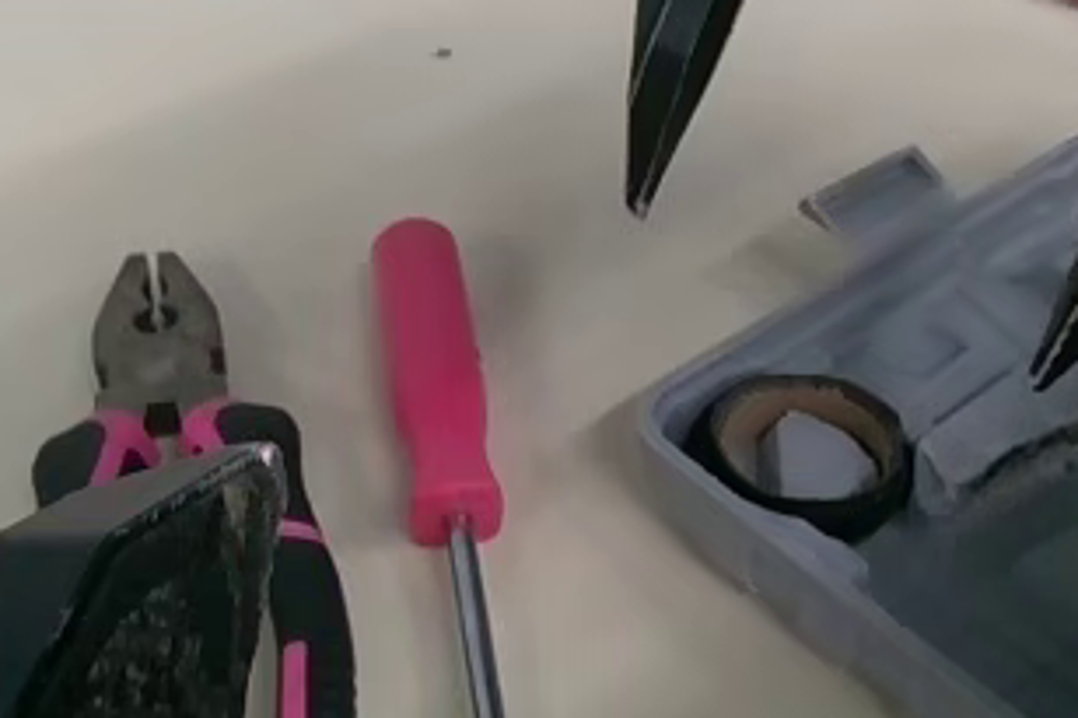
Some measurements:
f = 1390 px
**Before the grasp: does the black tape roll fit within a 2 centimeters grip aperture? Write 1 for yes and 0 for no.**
0

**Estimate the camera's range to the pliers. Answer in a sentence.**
That's 28.2 centimeters.

